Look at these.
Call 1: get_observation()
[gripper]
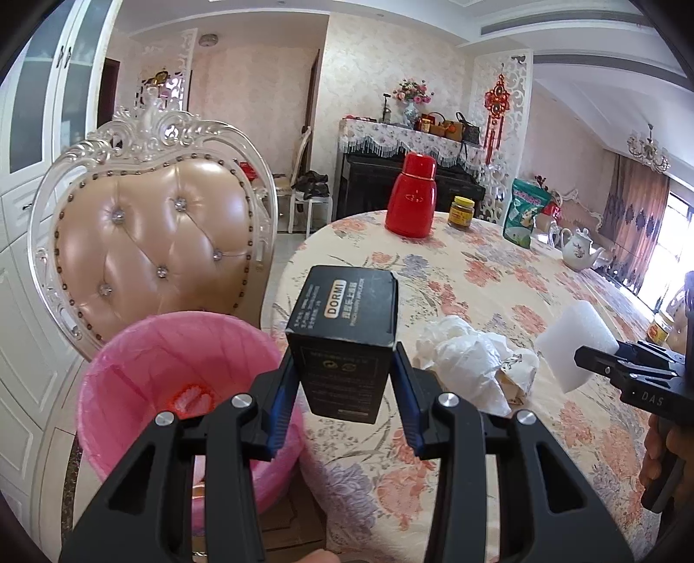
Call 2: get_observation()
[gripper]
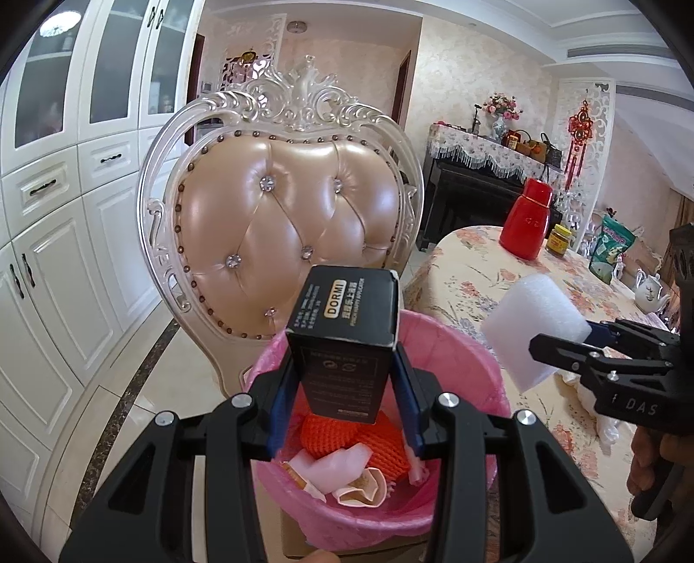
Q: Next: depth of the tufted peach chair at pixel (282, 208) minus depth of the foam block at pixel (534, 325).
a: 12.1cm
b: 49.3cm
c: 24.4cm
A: c
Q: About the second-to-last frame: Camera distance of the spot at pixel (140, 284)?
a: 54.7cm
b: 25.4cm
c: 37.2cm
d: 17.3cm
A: c
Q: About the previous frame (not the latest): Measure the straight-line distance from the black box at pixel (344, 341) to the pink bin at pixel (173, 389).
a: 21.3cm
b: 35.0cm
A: b
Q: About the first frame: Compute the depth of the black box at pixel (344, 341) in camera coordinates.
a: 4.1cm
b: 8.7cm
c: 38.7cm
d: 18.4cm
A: b
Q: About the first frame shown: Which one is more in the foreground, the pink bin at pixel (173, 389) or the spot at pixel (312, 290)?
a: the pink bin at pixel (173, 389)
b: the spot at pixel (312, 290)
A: b
